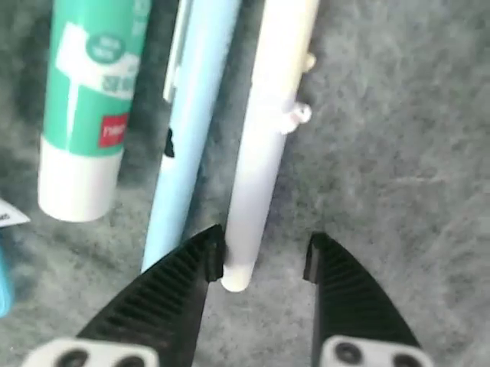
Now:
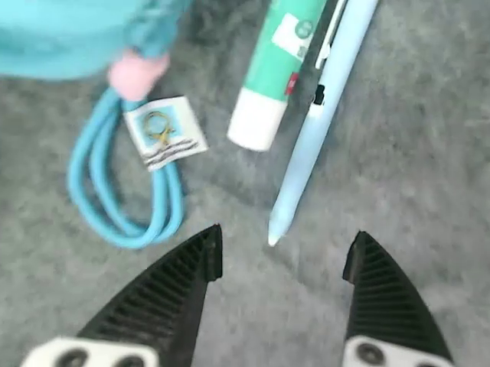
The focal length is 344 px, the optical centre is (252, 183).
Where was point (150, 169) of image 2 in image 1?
out of view
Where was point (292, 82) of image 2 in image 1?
[113, 128]
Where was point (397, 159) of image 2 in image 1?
[304, 222]
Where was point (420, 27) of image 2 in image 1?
[322, 40]
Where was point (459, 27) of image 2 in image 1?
[385, 43]
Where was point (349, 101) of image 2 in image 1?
[226, 146]
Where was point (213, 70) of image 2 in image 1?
[19, 100]
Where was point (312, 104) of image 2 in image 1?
[164, 155]
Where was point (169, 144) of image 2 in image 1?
out of view
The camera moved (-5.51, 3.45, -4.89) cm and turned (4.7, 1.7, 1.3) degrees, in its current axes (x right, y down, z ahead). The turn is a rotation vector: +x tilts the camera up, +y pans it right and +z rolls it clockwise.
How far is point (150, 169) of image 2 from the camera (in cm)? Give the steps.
Match in image 1: out of view, so can't triangulate
Estimated depth ~ 16.4 cm
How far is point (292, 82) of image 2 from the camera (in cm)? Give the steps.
Match in image 1: (113, 128)
Lens distortion: small
Without the rotation = (113, 128) rotated by (-4.7, -1.7, -1.3) degrees = (101, 159)
Shift in x = 101 - 292 = -191 px
Pixels from centre = 101 - 252 = -151 px
Depth = (focal length * move right - pixels from centre * move ahead) / shift = (344 * (-5.51) - (-151) * (-4.89)) / (-191) = (-1895.44 - 738.39) / (-191) = -2633.83 / (-191) = 13.8 cm
